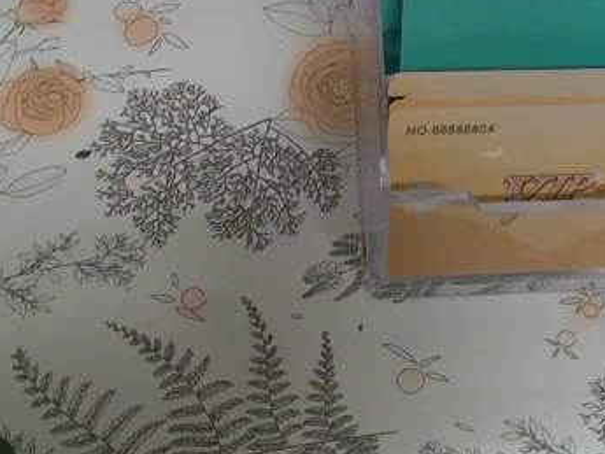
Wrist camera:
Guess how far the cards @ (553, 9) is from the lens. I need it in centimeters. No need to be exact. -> about 19 centimeters
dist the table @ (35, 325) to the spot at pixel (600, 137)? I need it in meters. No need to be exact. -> about 0.18 meters
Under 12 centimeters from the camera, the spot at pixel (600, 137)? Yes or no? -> no
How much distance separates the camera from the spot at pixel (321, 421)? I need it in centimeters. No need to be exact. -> about 21 centimeters
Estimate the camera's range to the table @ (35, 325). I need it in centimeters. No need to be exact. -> about 22 centimeters
